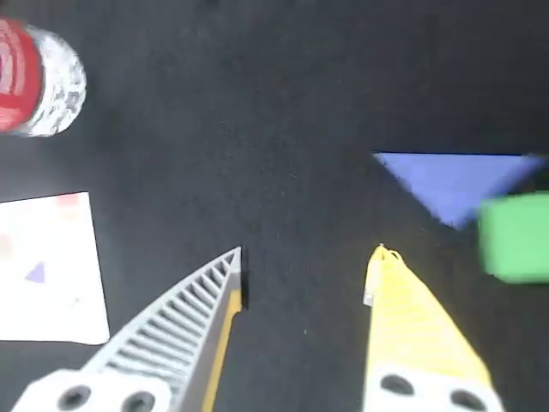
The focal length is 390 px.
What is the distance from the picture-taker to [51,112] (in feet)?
0.755

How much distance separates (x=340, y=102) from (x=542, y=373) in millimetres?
159

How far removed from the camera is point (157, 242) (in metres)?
0.235

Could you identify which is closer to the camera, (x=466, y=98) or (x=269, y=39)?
(x=466, y=98)

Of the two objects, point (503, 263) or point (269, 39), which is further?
point (269, 39)

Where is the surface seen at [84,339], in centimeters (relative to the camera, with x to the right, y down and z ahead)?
(-11.9, 9.1, 25.9)

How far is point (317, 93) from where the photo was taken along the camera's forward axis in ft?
0.661

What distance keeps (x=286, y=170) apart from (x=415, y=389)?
0.148 m

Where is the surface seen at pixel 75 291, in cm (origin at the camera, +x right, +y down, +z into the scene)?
(-12.4, 5.9, 25.7)

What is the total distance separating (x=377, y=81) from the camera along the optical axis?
0.193 meters

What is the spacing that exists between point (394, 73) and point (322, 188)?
0.216 feet

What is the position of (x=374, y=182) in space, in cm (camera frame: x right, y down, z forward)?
(5.5, -0.9, 19.6)

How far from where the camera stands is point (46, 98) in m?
0.222

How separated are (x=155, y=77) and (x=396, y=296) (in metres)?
0.185

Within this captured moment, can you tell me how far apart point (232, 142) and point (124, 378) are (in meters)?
0.158

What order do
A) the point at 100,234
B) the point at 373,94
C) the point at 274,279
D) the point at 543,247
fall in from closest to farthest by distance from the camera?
the point at 543,247
the point at 373,94
the point at 274,279
the point at 100,234

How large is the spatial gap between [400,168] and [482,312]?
0.254 feet

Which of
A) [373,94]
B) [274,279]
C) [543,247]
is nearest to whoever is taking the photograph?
[543,247]

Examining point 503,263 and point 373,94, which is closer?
point 503,263

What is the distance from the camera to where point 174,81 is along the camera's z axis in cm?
22.4

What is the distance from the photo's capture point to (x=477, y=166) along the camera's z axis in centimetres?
18.0

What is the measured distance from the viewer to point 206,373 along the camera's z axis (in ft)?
0.287

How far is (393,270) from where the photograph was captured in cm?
11.5
